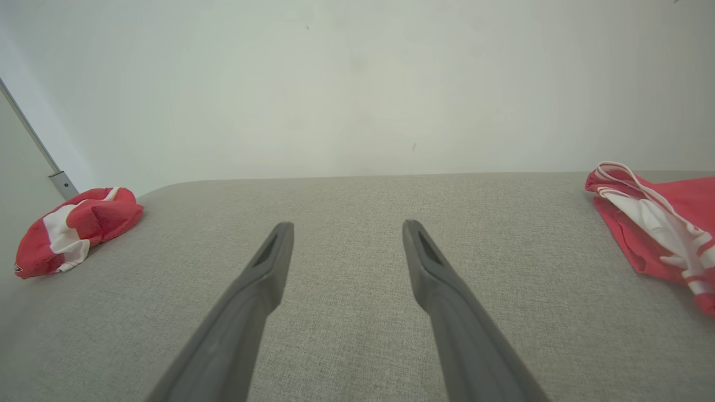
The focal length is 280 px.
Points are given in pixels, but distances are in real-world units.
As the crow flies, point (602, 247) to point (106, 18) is one hundred five centimetres.
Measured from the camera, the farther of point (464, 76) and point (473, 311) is point (464, 76).
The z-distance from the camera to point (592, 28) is thirty-nine centimetres.
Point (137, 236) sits thirty-eight centimetres from the camera.
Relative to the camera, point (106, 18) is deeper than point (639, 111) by twenty centimetres.
